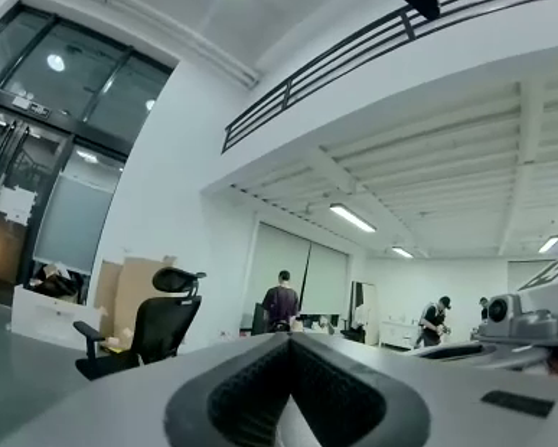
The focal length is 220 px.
What's the front-to-back distance from the point at (333, 48) to the point at (121, 107), relative to the camera (meters)? Answer: Just about 0.77 meters.
Work out how far the point at (333, 48) is from the point at (228, 146). (in meters) Answer: Close to 2.09 meters.
How far into the scene is the point at (421, 254), counting from the camera (meters)? Answer: Roughly 4.93 meters.
What's the 3D distance the point at (224, 182) to the point at (421, 254) (meters)? Answer: roughly 5.03 meters
please estimate depth for the point at (121, 195)
(in meters) Answer: Estimated at 2.57 meters.
distance the point at (121, 107) and the point at (346, 260)
(in meters) Answer: Looks like 5.97 meters.
What depth would a depth sensor at the camera report for the point at (224, 182) (meters)? Answer: Looks like 2.87 meters.
Distance from camera to the point at (346, 260): does it exceed 10 meters? Answer: no
